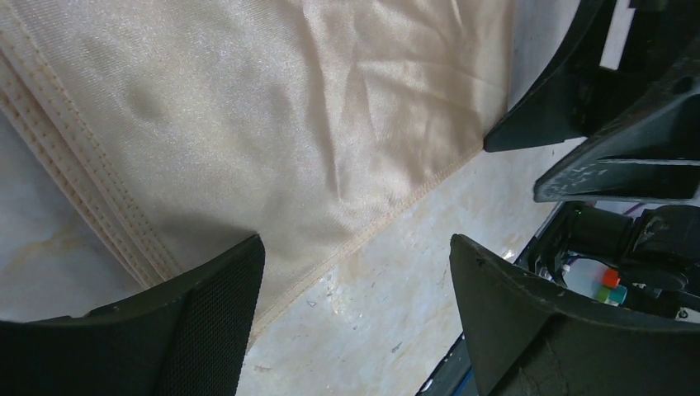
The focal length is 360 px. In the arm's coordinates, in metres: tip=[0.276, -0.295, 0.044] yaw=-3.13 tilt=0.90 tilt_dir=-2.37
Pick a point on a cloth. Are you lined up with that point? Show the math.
Cloth: pixel (222, 120)
Where the gripper would land if lowered straight down: (313, 224)
Gap right in the picture ≈ -0.040 m
Gap up in the picture ≈ 0.051 m
Picture right, in the arm's axes = (cos(yaw), sin(yaw)) = (cos(-3.13), sin(-3.13)) = (-1.000, -0.012)
Picture up, in the arm's axes = (-sin(yaw), cos(yaw)) = (0.012, -1.000)
Move = gap right × picture right + gap up × picture up = -0.040 × (-1.000, -0.012) + 0.051 × (0.012, -1.000) = (0.041, -0.051) m
Goal = tip + move = (0.276, -0.295) + (0.041, -0.051) = (0.317, -0.346) m
Distance to move = √(0.041² + (-0.051)²) = 0.065 m
Lined up (within 0.02 m)? 0.065 ≥ 0.02, so no
